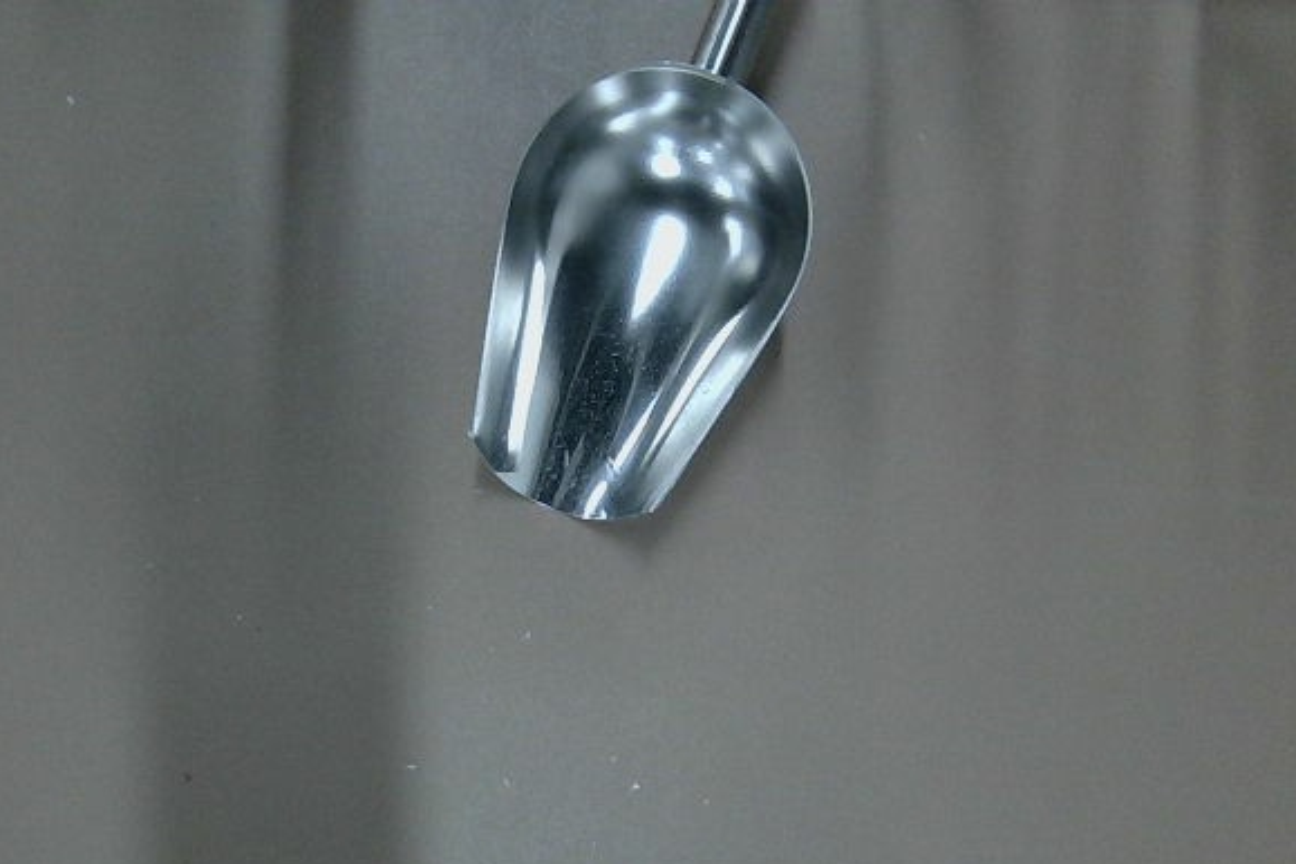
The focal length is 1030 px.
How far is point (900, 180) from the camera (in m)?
0.378
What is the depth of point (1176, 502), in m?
0.385
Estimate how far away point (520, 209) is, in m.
0.344
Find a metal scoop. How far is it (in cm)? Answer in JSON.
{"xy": [659, 213], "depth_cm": 34.5}
